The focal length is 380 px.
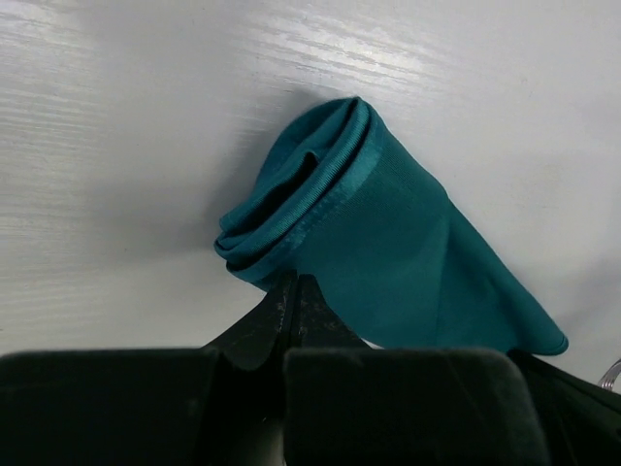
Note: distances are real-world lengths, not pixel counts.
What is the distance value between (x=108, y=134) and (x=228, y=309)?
0.089 m

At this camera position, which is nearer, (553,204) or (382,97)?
(382,97)

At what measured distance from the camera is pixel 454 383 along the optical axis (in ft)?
0.103

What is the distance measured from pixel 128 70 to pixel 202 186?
4.6cm

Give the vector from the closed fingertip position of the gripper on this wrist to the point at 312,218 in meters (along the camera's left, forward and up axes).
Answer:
(-0.006, 0.002, 0.024)

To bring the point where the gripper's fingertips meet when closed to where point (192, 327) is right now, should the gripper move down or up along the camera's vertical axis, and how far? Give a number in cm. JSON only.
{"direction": "down", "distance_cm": 2.4}

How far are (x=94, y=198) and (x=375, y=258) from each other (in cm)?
12.1

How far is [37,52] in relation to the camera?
110mm

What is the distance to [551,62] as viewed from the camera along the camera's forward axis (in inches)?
7.11

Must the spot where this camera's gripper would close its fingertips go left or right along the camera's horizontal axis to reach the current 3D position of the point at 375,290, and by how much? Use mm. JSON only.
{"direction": "right", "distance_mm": 38}

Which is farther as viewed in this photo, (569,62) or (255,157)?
(569,62)

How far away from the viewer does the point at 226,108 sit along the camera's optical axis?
136mm

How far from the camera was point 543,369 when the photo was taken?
0.816ft

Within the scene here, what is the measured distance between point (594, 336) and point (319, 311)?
0.344m

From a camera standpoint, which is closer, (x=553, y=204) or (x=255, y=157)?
(x=255, y=157)

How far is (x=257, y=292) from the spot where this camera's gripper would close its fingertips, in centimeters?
3.5

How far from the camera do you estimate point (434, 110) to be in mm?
168

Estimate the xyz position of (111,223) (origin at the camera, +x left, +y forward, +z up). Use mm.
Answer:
(75, 139, 5)

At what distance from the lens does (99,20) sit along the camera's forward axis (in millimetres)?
112

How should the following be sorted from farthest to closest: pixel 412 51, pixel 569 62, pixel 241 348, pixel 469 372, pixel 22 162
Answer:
pixel 569 62, pixel 412 51, pixel 22 162, pixel 241 348, pixel 469 372

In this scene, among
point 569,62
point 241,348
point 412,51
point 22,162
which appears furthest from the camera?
point 569,62

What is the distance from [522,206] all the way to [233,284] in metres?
0.169

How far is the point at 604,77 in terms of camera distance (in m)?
0.197

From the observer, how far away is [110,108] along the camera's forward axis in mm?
123

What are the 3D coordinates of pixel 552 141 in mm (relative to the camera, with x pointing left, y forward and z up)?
(-130, 205, 53)

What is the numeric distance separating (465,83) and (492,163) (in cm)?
4.8

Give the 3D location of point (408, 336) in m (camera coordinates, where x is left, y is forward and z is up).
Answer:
(-0.057, 0.227, -0.059)
